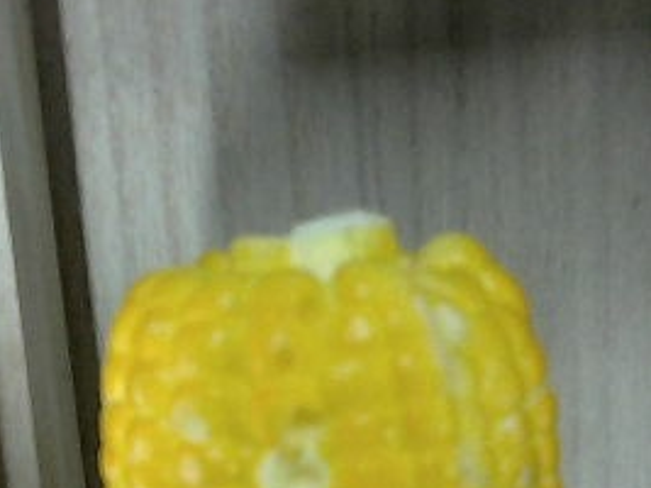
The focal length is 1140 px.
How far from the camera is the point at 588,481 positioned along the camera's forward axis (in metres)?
0.218

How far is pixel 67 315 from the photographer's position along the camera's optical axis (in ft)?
0.660

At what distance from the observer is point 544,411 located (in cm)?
12.0

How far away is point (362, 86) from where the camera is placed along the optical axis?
20.2cm

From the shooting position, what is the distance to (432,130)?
20.5cm

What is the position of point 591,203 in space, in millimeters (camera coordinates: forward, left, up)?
(210, -48, 7)

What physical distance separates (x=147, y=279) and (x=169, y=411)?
1.8 centimetres

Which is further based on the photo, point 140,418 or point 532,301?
point 532,301

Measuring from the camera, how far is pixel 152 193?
20.1 centimetres

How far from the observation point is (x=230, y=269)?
119 mm

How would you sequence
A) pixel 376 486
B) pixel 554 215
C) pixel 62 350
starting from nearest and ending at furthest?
1. pixel 376 486
2. pixel 62 350
3. pixel 554 215

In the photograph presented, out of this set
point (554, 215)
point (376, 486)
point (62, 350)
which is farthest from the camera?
point (554, 215)

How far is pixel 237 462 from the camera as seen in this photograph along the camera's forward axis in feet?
0.351

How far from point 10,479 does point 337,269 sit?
7.5 cm

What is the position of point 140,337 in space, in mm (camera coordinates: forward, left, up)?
(116, 19, -10)

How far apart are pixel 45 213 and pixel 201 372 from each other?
0.088m

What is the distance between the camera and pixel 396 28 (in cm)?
20.2

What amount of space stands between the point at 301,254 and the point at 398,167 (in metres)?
0.090

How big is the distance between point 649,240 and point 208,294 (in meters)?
0.120

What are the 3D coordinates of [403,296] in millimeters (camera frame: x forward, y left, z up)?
(113, -8, -5)

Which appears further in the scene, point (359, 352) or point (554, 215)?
point (554, 215)

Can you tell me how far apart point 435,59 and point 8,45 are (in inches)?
2.87

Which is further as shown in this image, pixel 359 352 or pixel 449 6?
pixel 449 6
